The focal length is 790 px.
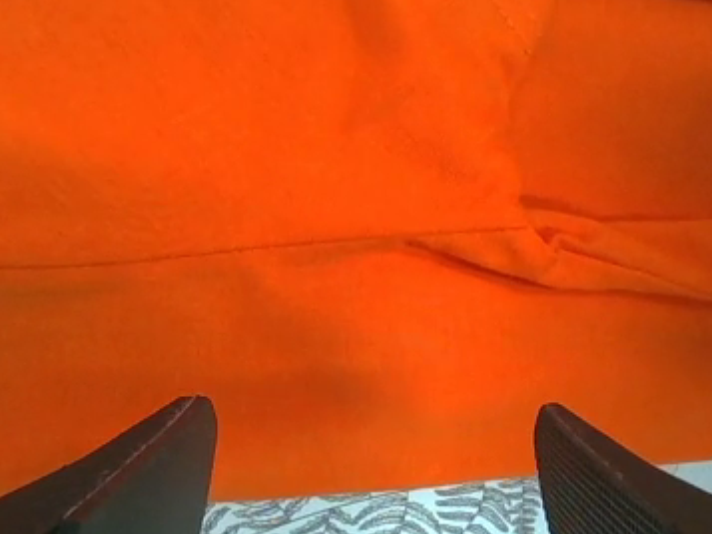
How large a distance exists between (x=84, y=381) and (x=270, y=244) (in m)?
0.057

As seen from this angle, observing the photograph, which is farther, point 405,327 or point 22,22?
point 405,327

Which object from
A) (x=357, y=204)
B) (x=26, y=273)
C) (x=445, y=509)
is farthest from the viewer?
(x=445, y=509)

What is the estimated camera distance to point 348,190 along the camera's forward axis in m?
0.200

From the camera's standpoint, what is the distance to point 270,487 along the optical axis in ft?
0.695

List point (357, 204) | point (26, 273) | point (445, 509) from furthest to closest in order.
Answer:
1. point (445, 509)
2. point (357, 204)
3. point (26, 273)

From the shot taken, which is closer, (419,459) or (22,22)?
(22,22)

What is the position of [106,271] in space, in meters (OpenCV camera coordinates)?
(-0.058, 0.001, 0.184)

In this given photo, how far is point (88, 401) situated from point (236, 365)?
0.037m

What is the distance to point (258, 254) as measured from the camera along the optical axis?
0.194 metres

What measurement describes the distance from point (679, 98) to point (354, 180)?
0.103 m

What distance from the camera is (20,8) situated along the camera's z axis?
0.180 metres

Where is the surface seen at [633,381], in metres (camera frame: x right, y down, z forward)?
(0.084, 0.035, 0.234)

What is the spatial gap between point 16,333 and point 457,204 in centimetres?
11.3

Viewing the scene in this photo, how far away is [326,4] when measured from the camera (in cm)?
19.7

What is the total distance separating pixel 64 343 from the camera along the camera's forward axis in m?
0.189

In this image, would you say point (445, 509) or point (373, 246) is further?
point (445, 509)

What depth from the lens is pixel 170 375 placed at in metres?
0.197

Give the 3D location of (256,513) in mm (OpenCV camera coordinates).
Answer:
(-28, 70, 220)

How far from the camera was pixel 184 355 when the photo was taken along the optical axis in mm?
198

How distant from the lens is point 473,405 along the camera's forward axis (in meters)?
0.216

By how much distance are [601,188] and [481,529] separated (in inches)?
4.36

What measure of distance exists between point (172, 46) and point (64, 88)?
0.087 ft
